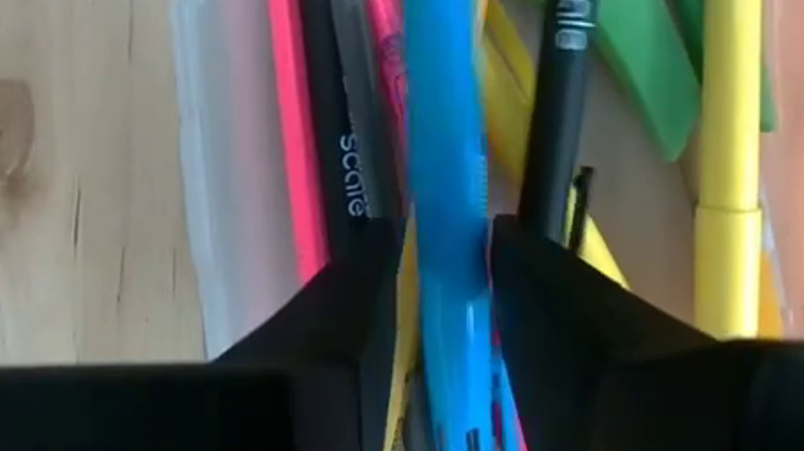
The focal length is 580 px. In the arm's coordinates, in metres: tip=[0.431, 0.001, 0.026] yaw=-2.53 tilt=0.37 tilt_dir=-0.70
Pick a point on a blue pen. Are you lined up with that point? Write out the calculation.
Blue pen: at (447, 142)
Where the gripper would land: (442, 238)
Gap right in the image ~ 0.001 m
Gap up in the image ~ 0.019 m
Image right, in the arm's axes = (cos(yaw), sin(yaw)) = (cos(-2.53), sin(-2.53)) = (-0.819, -0.574)
Image up, in the arm's axes = (-sin(yaw), cos(yaw)) = (0.574, -0.819)
Move = gap right * image right + gap up * image up = 0.001 * (-0.819, -0.574) + 0.019 * (0.574, -0.819) = (0.010, -0.016) m
Goal = tip + move = (0.431, 0.001) + (0.010, -0.016) = (0.441, -0.015) m
Length of the move = sqrt(0.010**2 + (-0.016)**2) = 0.019 m
Lined up (within 0.02 m)? 0.019 < 0.02, so yes
